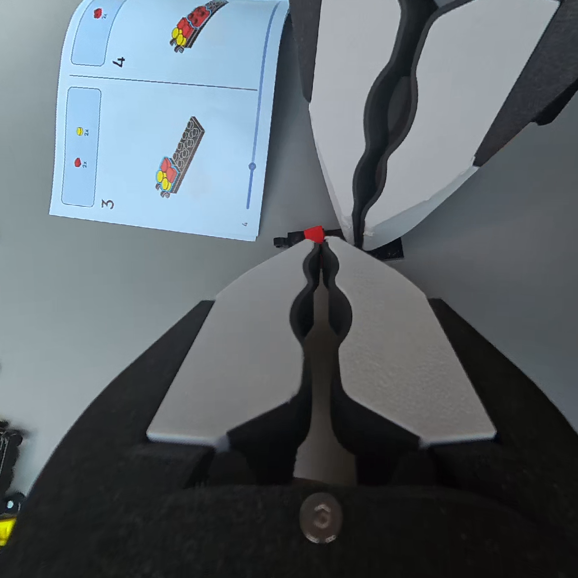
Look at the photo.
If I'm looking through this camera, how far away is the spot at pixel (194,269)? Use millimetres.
168 mm
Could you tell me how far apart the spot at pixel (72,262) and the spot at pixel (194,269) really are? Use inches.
2.3 in
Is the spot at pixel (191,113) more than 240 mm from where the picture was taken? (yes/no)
no
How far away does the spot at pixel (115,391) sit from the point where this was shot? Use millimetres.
76 mm
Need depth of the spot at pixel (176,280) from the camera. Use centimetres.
16.8 cm
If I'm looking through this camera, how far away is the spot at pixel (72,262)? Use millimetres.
178 mm
